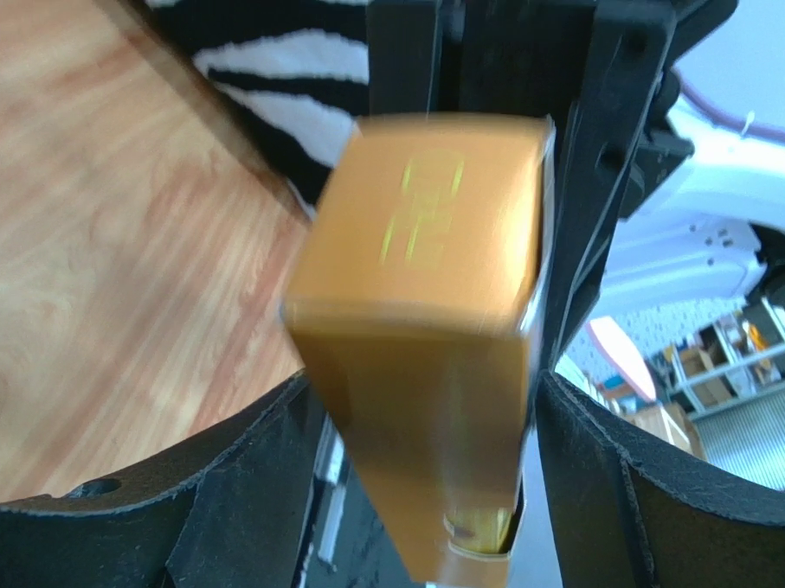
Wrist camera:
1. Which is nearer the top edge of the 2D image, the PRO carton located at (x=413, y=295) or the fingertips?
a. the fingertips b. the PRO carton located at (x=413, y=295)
b
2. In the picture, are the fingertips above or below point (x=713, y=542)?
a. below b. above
b
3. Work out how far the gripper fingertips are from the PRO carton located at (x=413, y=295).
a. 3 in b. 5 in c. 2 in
a
